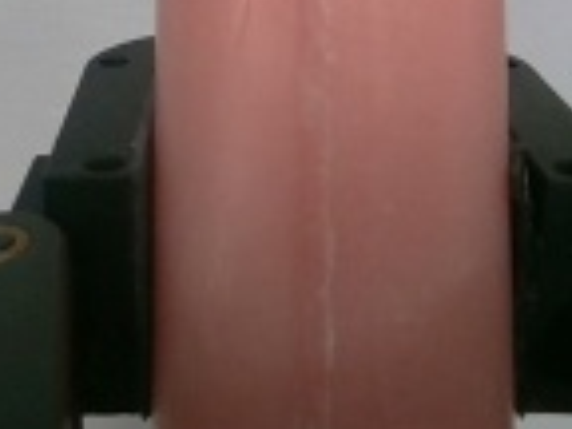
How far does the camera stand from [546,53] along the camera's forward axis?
0.183 metres

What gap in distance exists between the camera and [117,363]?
0.083 metres

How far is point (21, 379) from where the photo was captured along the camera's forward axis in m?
0.061

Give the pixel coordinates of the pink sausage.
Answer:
[327,148]

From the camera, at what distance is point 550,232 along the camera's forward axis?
79 millimetres

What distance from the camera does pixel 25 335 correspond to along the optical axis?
0.066 meters
